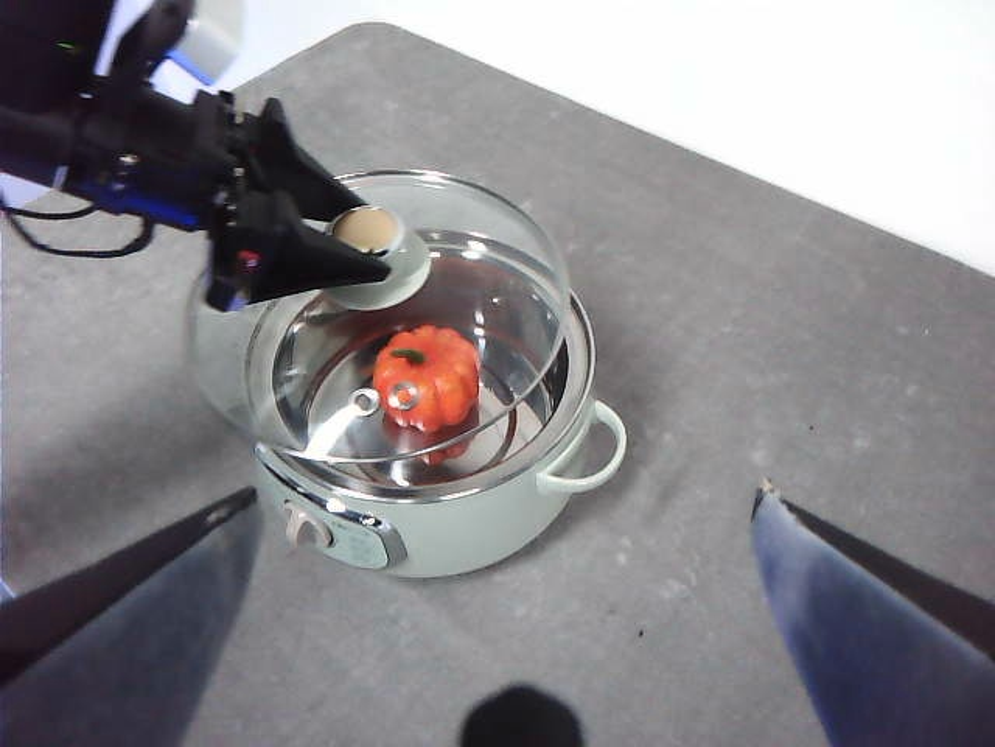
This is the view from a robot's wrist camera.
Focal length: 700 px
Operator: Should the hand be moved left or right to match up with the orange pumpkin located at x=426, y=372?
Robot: left
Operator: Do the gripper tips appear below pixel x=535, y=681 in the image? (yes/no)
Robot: No.
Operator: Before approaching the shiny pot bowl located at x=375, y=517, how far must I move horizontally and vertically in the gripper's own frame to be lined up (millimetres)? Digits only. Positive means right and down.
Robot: -81, 164
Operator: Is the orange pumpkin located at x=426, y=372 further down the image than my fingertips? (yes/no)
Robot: No.
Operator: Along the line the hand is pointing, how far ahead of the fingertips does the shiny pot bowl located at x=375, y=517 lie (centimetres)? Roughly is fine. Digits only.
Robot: 25
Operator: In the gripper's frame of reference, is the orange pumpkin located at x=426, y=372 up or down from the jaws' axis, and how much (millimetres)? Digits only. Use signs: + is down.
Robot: 107
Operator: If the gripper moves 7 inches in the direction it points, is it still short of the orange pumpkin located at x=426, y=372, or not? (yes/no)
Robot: Yes.
